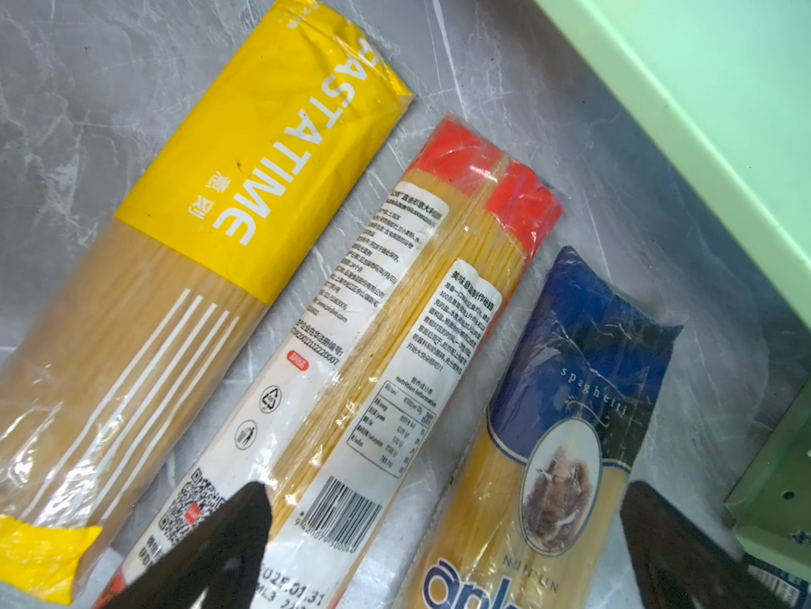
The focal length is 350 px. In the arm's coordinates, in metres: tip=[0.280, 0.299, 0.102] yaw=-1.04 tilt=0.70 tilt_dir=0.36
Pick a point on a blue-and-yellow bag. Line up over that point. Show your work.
Blue-and-yellow bag: pixel (567, 430)
Spot straight below the gripper: (426, 453)
Gap right in the image ≈ 0.065 m
Gap up in the image ≈ 0.008 m
Image right, in the arm's axes = (cos(yaw), sin(yaw)) = (cos(-1.04), sin(-1.04)) = (0.506, -0.862)
Image up, in the arm's axes = (-sin(yaw), cos(yaw)) = (0.862, 0.506)
Move = gap right · image right + gap up · image up = 0.065 · (0.506, -0.862) + 0.008 · (0.862, 0.506) = (0.040, -0.052) m
Goal = tip + move = (0.280, 0.299) + (0.040, -0.052) = (0.320, 0.247) m
Length of the move = √(0.040² + (-0.052)²) = 0.066 m
Lined up before moving (within 0.02 m)? 0.066 ≥ 0.02, so no
